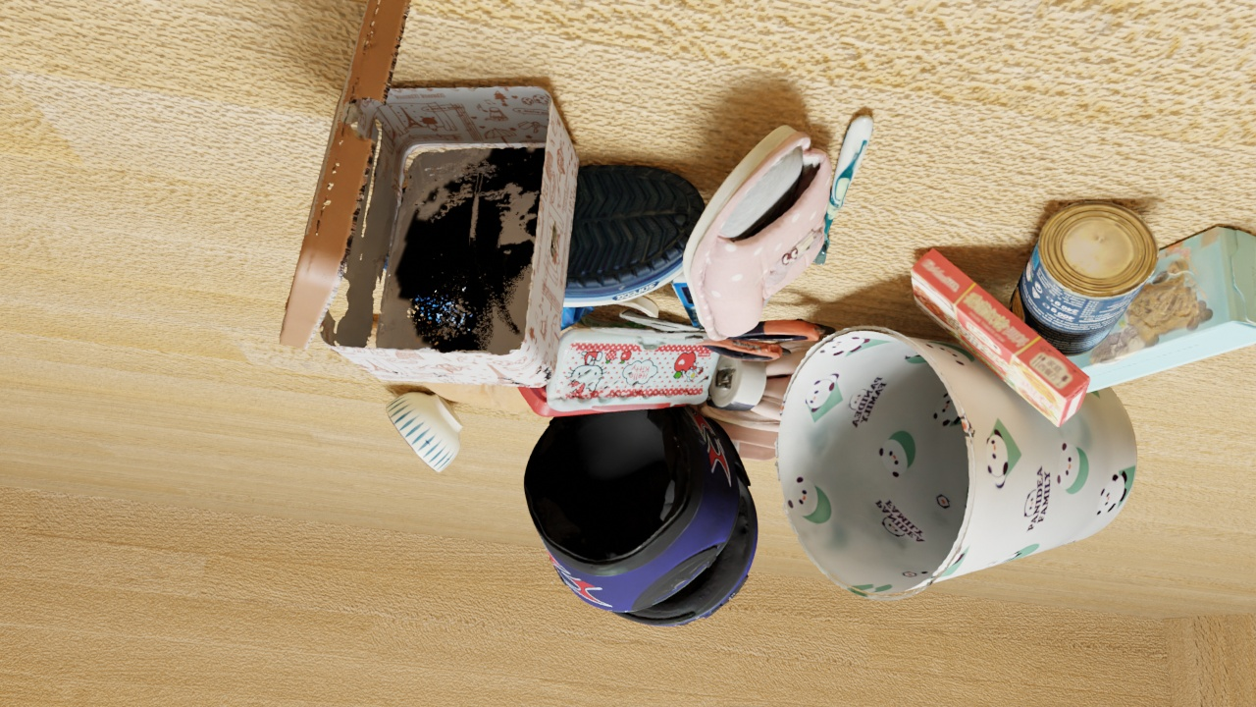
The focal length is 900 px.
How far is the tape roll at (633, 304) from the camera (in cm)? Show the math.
Edges: (575, 324), (659, 314)
Actual size across the line of sight ≈ 8.2 cm
Size in pixels = √((659 - 575)² + (324 - 314)²) = 85 px
Distance from the camera = focal length × actual size / size in pixels = 900 × 8.2 / 85 = 86.8 cm
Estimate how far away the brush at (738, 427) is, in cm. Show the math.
Edges: (697, 409), (778, 422)
Actual size across the line of sight ≈ 10.6 cm
Size in pixels = √((778 - 697)² + (422 - 409)²) = 82 px
Distance from the camera = focal length × actual size / size in pixels = 900 × 10.6 / 82 = 116.3 cm
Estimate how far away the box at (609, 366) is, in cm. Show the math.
Edges: (522, 388), (713, 374)
Actual size across the line of sight ≈ 18.9 cm
Size in pixels = √((713 - 522)² + (388 - 374)²) = 192 px
Distance from the camera = focal length × actual size / size in pixels = 900 × 18.9 / 192 = 88.6 cm
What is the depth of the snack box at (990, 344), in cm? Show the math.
Edges: (912, 265), (1079, 408)
Actual size across the line of sight ≈ 17.0 cm
Size in pixels = √((1079 - 912)² + (408 - 265)²) = 220 px
Distance from the camera = focal length × actual size / size in pixels = 900 × 17.0 / 220 = 69.5 cm
